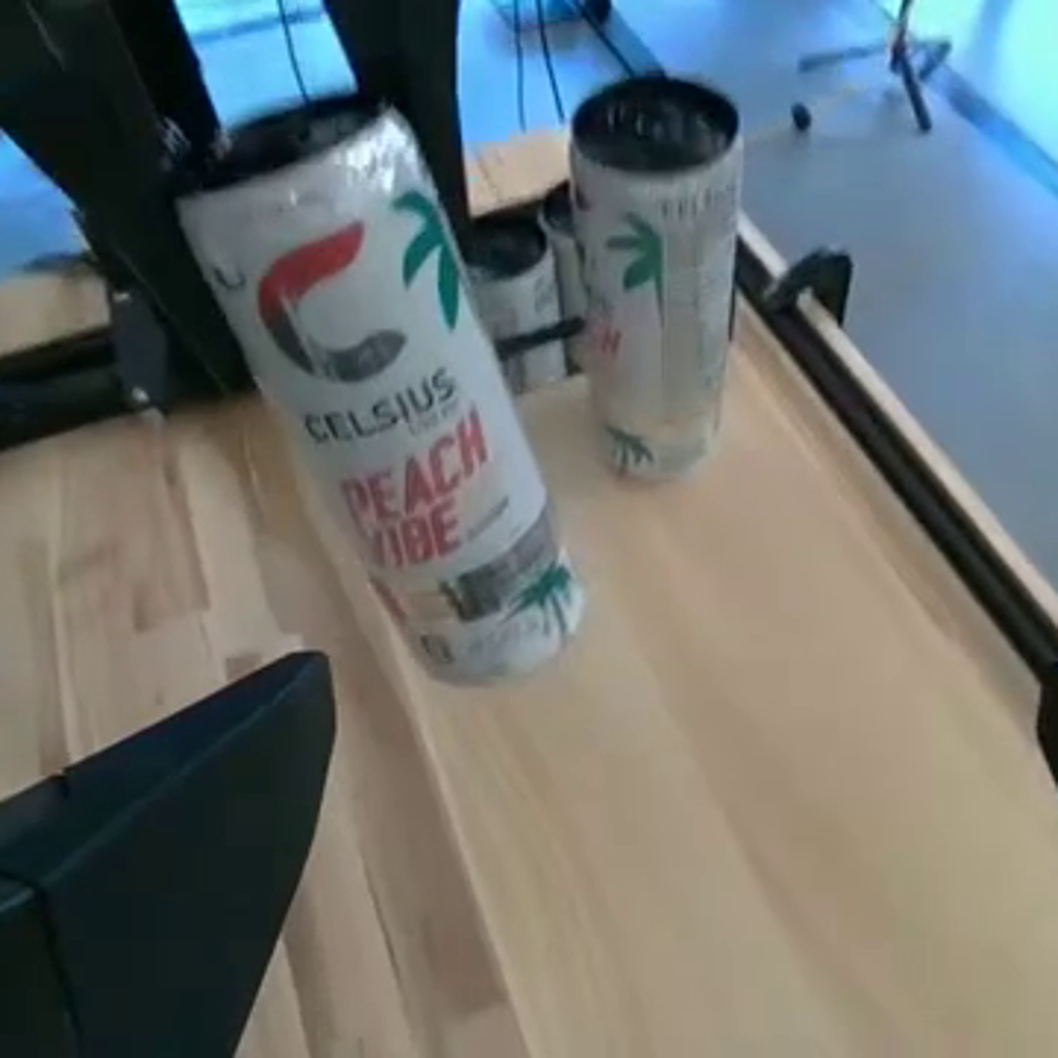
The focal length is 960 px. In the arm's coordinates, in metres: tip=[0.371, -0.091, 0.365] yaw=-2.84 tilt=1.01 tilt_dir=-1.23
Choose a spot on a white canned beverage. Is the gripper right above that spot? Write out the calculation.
White canned beverage: at (318, 230)
Spot straight below the gripper: (692, 1042)
Error right in the picture: about -0.074 m
Error up in the picture: about 0.114 m
Picture right, in the arm's axes = (cos(yaw), sin(yaw)) = (cos(-2.84), sin(-2.84)) = (-0.955, -0.297)
Picture up, in the arm's axes = (-sin(yaw), cos(yaw)) = (0.297, -0.955)
Move = error right * picture right + error up * picture up = -0.074 * (-0.955, -0.297) + 0.114 * (0.297, -0.955) = (0.105, -0.087) m
Target = tip + move = (0.371, -0.091) + (0.105, -0.087) = (0.476, -0.178) m
Distance to move = sqrt(0.105^2 + (-0.087)^2) = 0.136 m
Lined up (within 0.02 m)? 0.136 >= 0.02, so no
